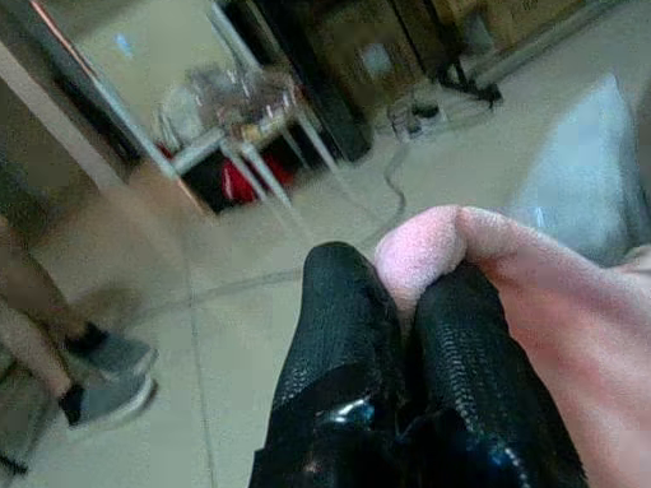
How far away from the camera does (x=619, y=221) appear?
1.271 ft

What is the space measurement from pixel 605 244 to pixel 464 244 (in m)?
0.346

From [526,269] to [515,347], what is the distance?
0.125 ft

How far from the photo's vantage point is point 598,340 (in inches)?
3.98

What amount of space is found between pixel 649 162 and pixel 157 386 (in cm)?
117.9

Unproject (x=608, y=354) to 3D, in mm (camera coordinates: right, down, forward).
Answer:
(56, 22, 101)

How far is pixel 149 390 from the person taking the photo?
1.274m

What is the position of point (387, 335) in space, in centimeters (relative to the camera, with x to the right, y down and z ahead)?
(0.8, 1.2, 6.7)

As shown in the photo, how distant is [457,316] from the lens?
69 mm

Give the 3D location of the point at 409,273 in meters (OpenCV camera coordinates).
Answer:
(0.012, 0.004, 0.076)

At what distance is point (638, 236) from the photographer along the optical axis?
0.401 meters

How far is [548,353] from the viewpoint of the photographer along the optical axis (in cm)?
10.4

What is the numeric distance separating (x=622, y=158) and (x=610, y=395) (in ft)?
1.317

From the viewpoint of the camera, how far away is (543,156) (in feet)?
1.560

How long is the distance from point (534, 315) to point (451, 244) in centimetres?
3.7

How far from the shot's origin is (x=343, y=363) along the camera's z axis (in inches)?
2.40

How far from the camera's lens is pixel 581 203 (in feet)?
1.311
